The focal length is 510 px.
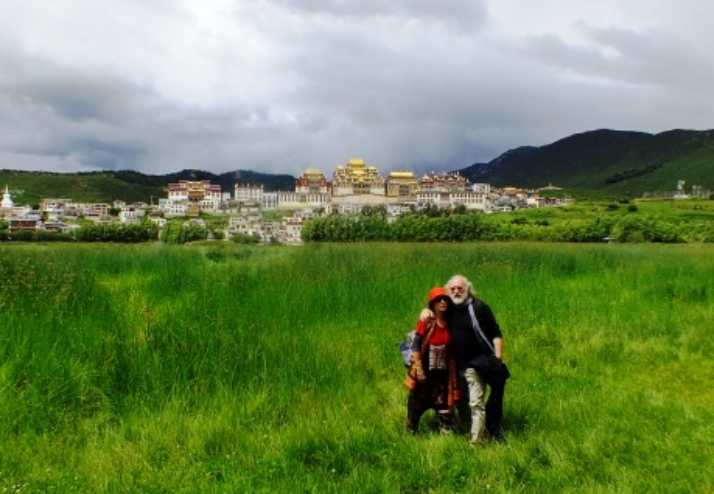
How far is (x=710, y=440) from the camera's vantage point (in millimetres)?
4082

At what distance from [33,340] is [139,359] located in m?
1.18

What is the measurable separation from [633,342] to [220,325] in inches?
232

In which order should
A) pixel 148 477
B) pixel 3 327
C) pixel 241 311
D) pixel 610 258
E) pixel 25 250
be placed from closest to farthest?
pixel 148 477, pixel 3 327, pixel 241 311, pixel 25 250, pixel 610 258

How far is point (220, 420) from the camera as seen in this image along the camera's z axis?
440cm

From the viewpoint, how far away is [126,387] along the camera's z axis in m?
5.07

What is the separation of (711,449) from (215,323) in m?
5.25

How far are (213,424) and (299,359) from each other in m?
1.61

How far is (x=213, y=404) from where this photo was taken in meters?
4.79

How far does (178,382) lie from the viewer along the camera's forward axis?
202 inches

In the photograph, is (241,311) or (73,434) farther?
(241,311)

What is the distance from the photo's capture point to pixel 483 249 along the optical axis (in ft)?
58.5

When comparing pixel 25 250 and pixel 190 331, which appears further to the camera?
pixel 25 250

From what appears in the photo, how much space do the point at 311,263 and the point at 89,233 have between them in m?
32.3

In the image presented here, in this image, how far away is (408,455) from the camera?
3.82m

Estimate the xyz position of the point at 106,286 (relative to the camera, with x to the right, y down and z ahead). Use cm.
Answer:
(-449, 72, 919)

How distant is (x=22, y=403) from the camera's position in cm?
448

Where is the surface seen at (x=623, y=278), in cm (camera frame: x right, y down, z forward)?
(647, 79, 1233)

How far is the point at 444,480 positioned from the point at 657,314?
288 inches

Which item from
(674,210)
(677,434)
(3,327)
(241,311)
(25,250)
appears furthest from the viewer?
(674,210)

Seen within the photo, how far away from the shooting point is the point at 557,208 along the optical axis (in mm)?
77214

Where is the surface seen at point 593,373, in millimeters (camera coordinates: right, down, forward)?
(2897, 1559, 6153)

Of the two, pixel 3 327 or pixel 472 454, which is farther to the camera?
pixel 3 327
